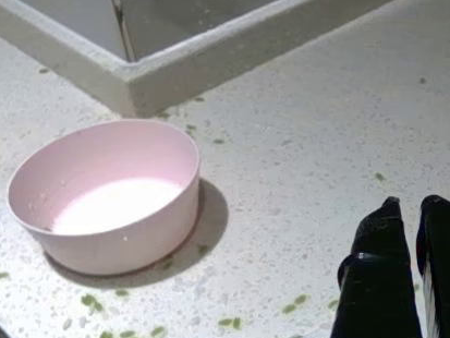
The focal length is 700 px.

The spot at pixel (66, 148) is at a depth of 52 centimeters.
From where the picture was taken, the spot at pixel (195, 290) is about 44 centimeters away.
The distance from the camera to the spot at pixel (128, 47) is 59 centimeters.
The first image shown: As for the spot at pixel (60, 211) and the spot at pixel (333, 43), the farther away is the spot at pixel (333, 43).
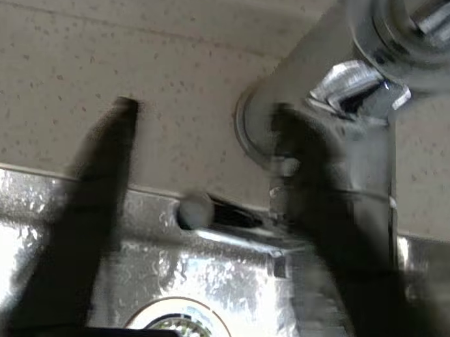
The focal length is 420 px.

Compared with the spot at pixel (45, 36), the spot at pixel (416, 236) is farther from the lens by 4 centimeters.
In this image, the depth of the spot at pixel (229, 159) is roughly 26 centimeters.
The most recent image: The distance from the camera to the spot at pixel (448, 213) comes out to 29 centimeters.
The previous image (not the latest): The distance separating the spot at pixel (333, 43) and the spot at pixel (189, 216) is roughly 29 centimeters.
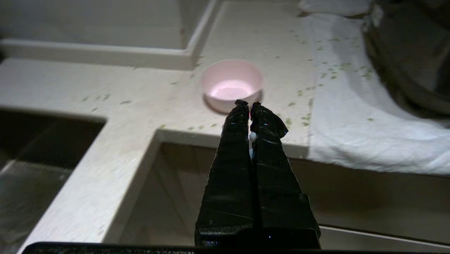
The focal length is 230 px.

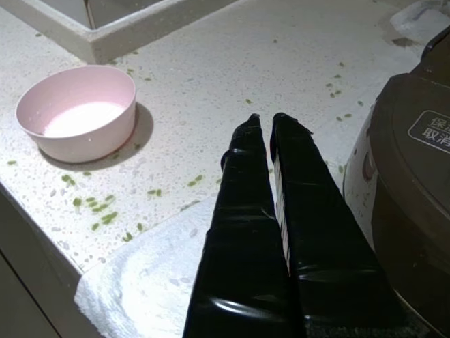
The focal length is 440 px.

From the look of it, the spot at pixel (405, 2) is 66 centimeters from the camera.
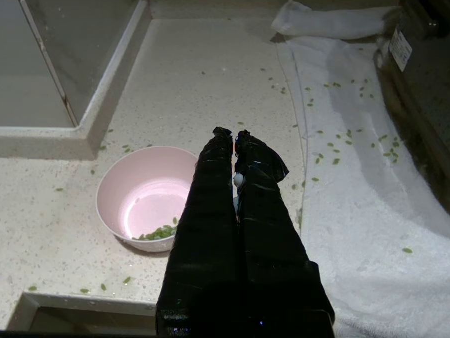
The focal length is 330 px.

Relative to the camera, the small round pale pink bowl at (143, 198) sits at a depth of 38 centimeters.
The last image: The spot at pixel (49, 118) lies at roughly 39 centimeters from the camera.
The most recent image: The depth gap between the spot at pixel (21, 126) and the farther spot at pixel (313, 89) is 12 centimeters.
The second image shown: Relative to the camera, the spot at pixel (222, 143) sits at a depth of 25 centimeters.
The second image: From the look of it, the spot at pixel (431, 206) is 29 centimeters from the camera.
